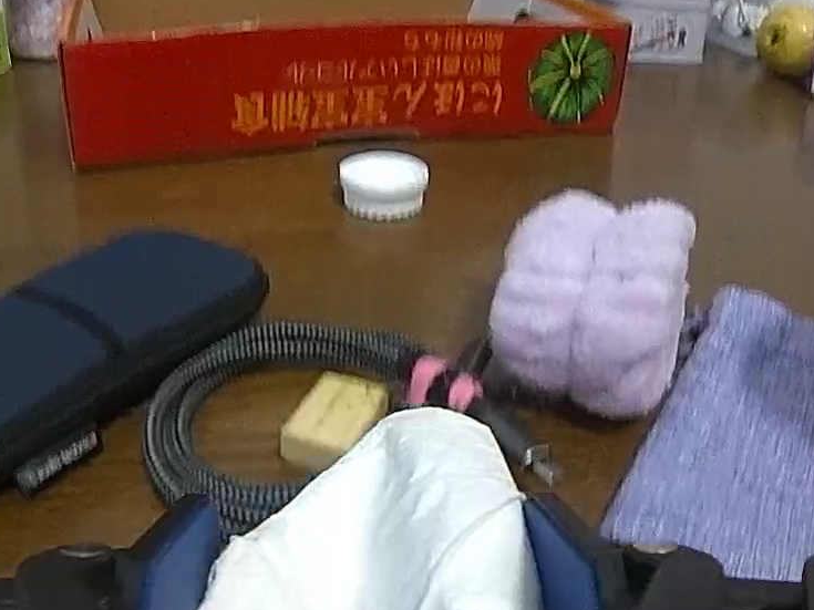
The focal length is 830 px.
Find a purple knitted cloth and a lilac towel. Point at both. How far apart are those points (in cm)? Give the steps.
Purple knitted cloth: pixel (785, 447), depth ≈ 23.6 cm
Lilac towel: pixel (588, 302), depth ≈ 23.6 cm
Offset across the image ≈ 8.1 cm
Depth offset = 23.6 − 23.6 = 0.0 cm
Distance = √(offset across the image² + depth offset²) = √(8.1² + 0.0²) = 8.1 cm
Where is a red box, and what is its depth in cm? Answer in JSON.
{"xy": [238, 62], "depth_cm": 40.5}
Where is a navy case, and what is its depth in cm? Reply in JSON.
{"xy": [3, 388], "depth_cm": 21.5}
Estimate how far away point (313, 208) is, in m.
0.380
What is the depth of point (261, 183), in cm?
40.6
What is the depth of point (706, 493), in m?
0.217
